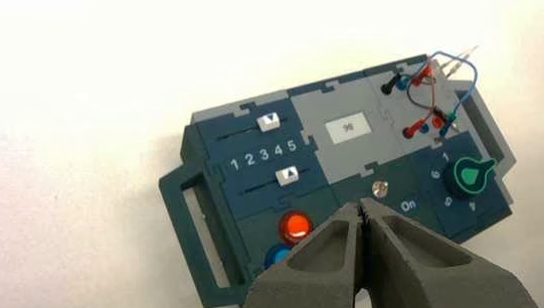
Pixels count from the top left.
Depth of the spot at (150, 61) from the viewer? 488 millimetres
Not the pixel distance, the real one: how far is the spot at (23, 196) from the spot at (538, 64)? 758 millimetres
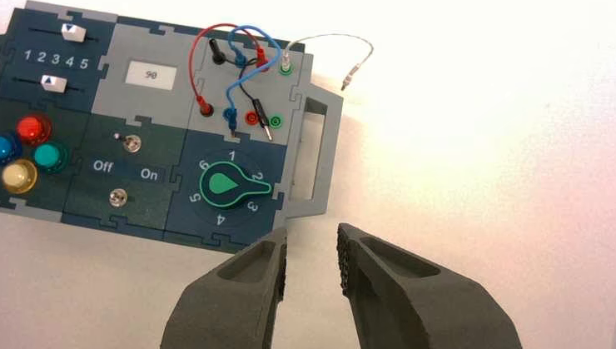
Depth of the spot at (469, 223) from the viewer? 429 millimetres
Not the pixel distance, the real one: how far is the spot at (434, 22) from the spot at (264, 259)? 460 millimetres
